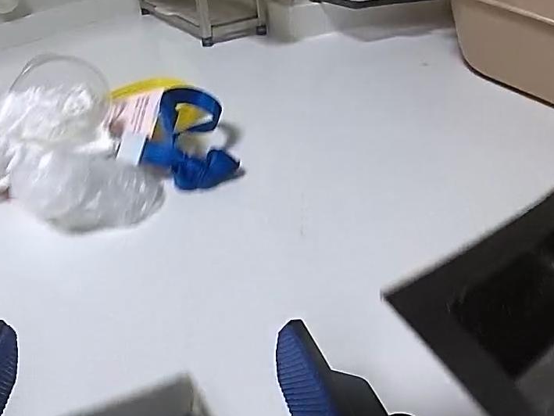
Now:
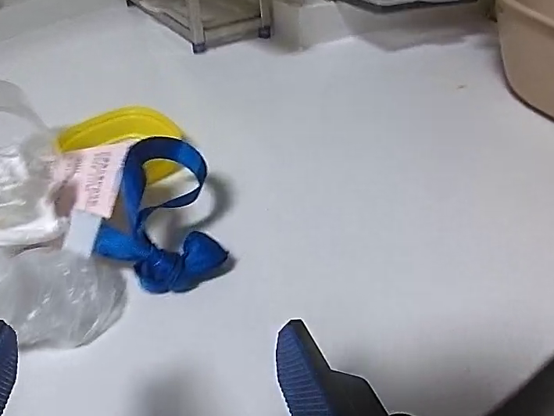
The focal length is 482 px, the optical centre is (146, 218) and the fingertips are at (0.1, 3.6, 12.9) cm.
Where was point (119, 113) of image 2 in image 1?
[149, 81]
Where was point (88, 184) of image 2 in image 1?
[133, 118]
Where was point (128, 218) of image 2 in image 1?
[165, 138]
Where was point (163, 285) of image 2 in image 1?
[193, 182]
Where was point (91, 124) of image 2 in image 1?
[126, 88]
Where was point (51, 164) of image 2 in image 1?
[107, 101]
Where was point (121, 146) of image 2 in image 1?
[157, 91]
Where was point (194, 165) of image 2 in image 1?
[212, 108]
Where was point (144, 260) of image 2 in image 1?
[179, 163]
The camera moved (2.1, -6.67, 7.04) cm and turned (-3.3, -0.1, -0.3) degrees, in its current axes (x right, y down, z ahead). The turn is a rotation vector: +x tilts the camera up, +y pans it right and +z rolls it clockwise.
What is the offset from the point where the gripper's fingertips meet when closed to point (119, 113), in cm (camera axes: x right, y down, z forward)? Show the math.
Same point in image 1: (149, 81)
Lens distortion: small
With the camera's turn undone = (149, 81) rotated by (3.3, 0.1, 0.3) degrees = (151, 50)
Parallax in y = 50 - 113 = -63 px
Pixels from centre = 50 - 218 = -168 px
Depth = (focal length × move down - pixels from centre × move ahead) / parallax = (482 × (-6.67) - (-168) × 7.04) / (-63) = (-3214.94 - (-1182.72)) / (-63) = -2032.22 / (-63) = 32.3 cm
Right of the camera = (x - centre x) × depth / focal length = (119 - 146) × 32.3 / 482 = -1.8 cm
Down from the camera = (y - centre y) × depth / focal length = (113 - 218) × 32.3 / 482 = -7.0 cm
Offset = (right, down, depth) - fingertips = (-1.8, -7.0, 32.3) - (0.1, 3.6, 12.9) = (-1.9, -10.6, 19.4) cm
Between the fingers? no
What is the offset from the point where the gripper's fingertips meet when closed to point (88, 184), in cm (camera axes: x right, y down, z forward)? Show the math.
Same point in image 1: (133, 118)
Lens distortion: small
With the camera's turn undone = (133, 118) rotated by (3.3, 0.1, 0.3) degrees = (134, 89)
Parallax in y = 89 - 184 = -95 px
Pixels from centre = 89 - 218 = -129 px
Depth = (focal length × move down - pixels from centre × move ahead) / parallax = (482 × (-6.67) - (-129) × 7.04) / (-95) = (-3214.94 - (-908.16)) / (-95) = -2306.78 / (-95) = 24.3 cm
Right of the camera = (x - centre x) × depth / focal length = (88 - 146) × 24.3 / 482 = -2.9 cm
Down from the camera = (y - centre y) × depth / focal length = (184 - 218) × 24.3 / 482 = -1.7 cm
Offset = (right, down, depth) - fingertips = (-2.9, -1.7, 24.3) - (0.1, 3.6, 12.9) = (-3.0, -5.3, 11.4) cm
Between the fingers? no
